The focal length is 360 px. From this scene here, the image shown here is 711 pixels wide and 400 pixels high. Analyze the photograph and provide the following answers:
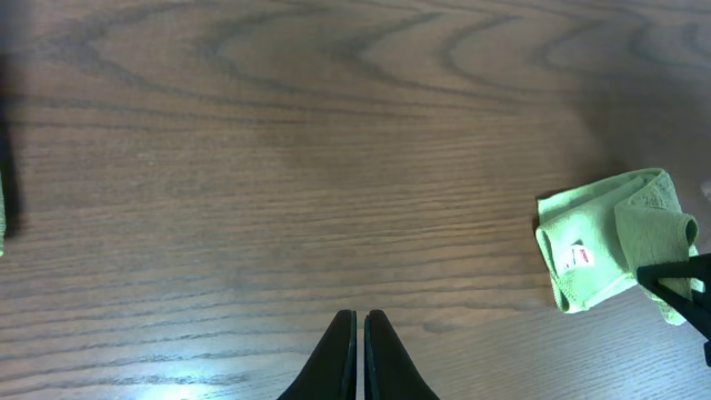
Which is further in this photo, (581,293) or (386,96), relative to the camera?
(581,293)

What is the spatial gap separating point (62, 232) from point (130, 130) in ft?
0.27

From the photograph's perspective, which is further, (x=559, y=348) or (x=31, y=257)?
(x=559, y=348)

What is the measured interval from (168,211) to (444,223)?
22.5 centimetres

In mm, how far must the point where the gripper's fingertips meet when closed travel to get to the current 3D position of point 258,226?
199

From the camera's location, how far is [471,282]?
1.075ft

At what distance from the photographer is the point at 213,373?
26.4cm

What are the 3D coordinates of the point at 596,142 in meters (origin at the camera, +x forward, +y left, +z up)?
(0.379, -0.252, 0.061)

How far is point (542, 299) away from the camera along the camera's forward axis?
0.35 meters

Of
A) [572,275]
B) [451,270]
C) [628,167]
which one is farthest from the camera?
[628,167]

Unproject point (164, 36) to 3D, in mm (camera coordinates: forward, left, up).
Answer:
(267, 144, 123)

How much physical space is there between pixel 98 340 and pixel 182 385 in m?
0.07

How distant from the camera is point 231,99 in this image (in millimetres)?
278

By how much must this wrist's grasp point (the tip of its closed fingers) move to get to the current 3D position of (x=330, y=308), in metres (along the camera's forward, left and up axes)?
(0.195, 0.021, -0.053)

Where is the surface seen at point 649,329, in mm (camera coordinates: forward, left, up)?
(385, -315, -139)

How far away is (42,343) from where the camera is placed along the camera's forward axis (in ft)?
0.77

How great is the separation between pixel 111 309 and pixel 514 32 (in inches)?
16.61

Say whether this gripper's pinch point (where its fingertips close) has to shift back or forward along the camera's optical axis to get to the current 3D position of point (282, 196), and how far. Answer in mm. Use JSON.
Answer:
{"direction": "forward", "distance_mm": 190}

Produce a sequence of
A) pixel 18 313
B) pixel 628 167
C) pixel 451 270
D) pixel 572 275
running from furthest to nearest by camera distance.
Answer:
pixel 628 167 > pixel 572 275 > pixel 451 270 > pixel 18 313

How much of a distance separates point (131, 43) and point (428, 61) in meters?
0.24

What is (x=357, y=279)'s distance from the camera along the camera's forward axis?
11.74 inches

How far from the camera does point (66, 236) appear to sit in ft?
0.80

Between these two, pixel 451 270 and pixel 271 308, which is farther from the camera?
pixel 451 270

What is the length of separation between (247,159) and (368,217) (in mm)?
108

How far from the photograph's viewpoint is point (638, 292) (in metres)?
0.38

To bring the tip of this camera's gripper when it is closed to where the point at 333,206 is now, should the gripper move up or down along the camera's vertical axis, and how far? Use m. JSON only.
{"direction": "up", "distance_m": 0.029}

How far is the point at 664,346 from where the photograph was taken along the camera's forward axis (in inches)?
15.37
